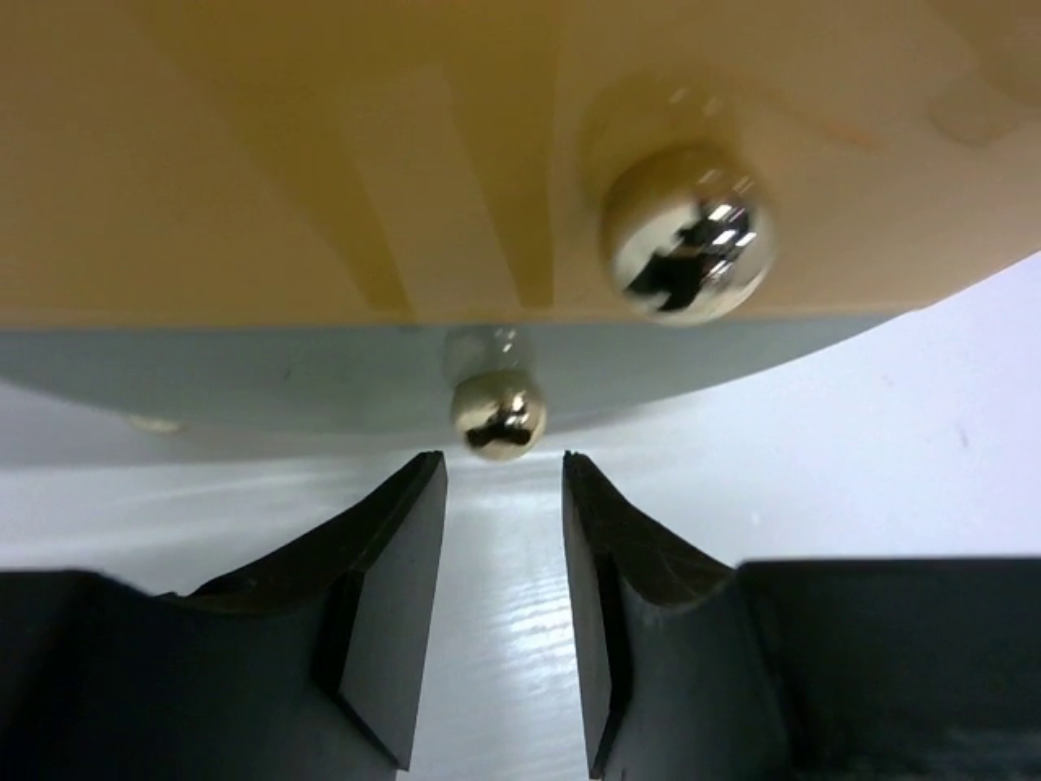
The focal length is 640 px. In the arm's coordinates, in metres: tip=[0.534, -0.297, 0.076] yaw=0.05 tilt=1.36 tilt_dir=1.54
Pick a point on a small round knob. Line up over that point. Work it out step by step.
Small round knob: at (688, 223)
Spot straight below the gripper: (497, 470)
Error right in the image ≈ -0.005 m, ignoring height (the point only appears right of the landing spot because of the viewpoint)
Error up in the image ≈ 0.000 m
Image right, in the arm's axes = (cos(yaw), sin(yaw)) = (cos(0.05), sin(0.05)) = (0.999, 0.050)
Image up, in the arm's axes = (-sin(yaw), cos(yaw)) = (-0.050, 0.999)
Move = error right × image right + error up × image up = -0.005 × (0.999, 0.050) + 0.000 × (-0.050, 0.999) = (-0.005, 0.000) m
Target = tip + move = (0.534, -0.297) + (-0.005, 0.000) = (0.529, -0.297) m
Distance to move = √((-0.005)² + 0.000²) = 0.005 m
Lined up before moving (within 0.02 m)? 0.005 < 0.02, so yes
